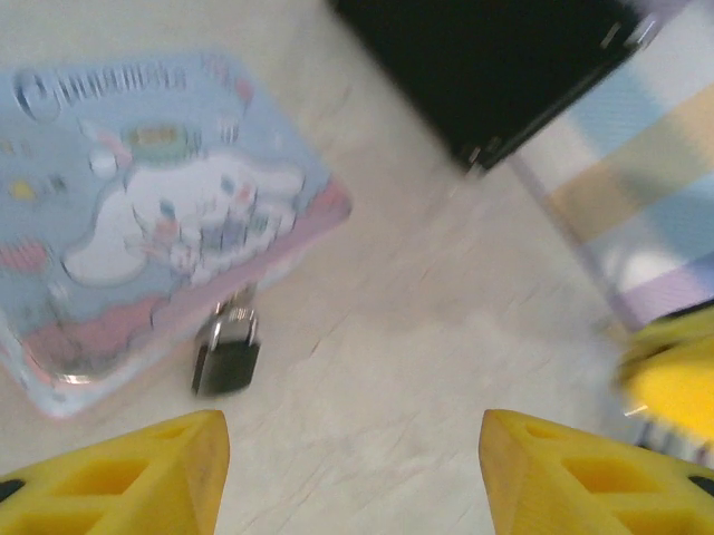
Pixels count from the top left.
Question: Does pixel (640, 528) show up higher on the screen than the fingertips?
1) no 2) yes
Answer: 1) no

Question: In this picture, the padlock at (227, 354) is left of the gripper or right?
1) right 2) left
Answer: 2) left

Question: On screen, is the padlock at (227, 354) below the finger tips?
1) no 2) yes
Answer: 1) no

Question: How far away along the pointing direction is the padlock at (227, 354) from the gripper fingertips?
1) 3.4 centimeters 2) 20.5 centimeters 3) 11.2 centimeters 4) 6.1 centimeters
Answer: 3) 11.2 centimeters

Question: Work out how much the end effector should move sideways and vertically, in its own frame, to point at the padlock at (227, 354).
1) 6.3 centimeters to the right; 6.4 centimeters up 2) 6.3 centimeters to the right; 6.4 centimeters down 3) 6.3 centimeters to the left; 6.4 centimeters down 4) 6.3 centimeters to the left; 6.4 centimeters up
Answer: 3) 6.3 centimeters to the left; 6.4 centimeters down

